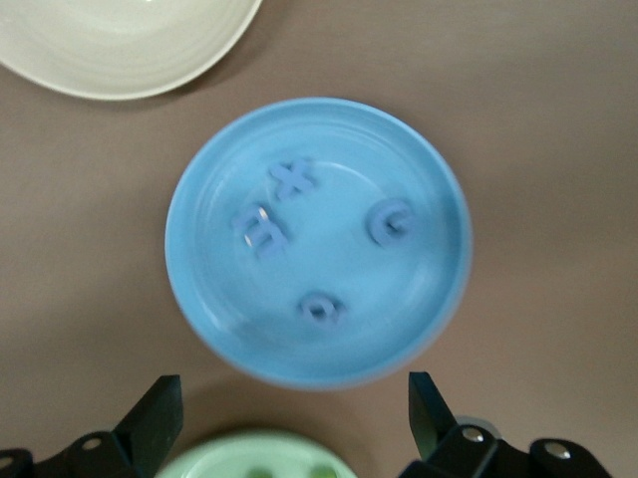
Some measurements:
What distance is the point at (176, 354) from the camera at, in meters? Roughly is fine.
It's roughly 0.31 m from the lens.
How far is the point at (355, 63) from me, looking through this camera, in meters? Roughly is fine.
Around 0.25 m.
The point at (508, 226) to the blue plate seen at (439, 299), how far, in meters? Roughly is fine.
Around 0.08 m.
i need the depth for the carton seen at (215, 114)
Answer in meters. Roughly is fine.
I'd need a view that shows the carton, and this one doesn't.
